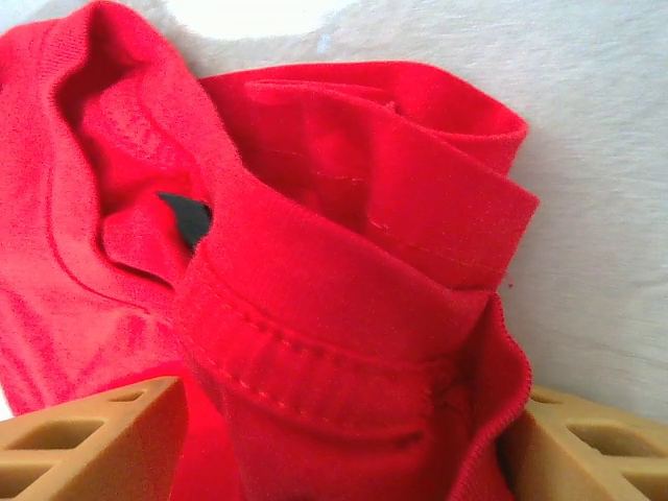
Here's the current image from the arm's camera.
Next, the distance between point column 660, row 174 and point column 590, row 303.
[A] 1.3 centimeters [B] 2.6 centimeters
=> B
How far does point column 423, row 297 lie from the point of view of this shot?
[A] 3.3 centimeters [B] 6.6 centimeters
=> B
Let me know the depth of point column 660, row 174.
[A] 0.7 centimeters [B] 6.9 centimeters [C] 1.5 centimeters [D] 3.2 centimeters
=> B
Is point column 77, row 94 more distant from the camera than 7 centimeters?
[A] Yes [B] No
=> A
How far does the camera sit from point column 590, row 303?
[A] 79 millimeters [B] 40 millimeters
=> A
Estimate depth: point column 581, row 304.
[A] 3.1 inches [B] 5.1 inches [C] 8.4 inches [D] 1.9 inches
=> A
